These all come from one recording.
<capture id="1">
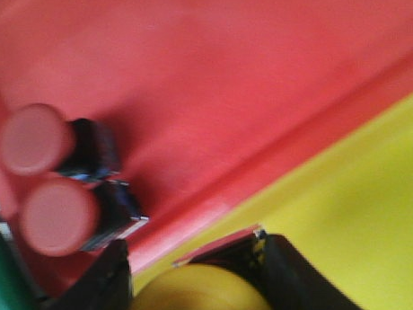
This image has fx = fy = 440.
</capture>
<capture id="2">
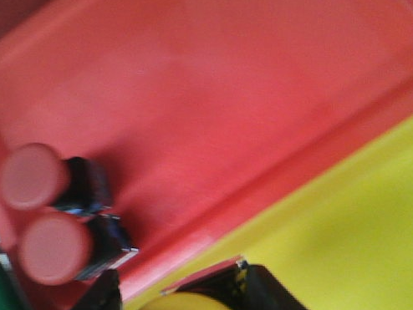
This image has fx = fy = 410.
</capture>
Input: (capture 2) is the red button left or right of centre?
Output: Left.
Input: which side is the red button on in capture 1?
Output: Left.
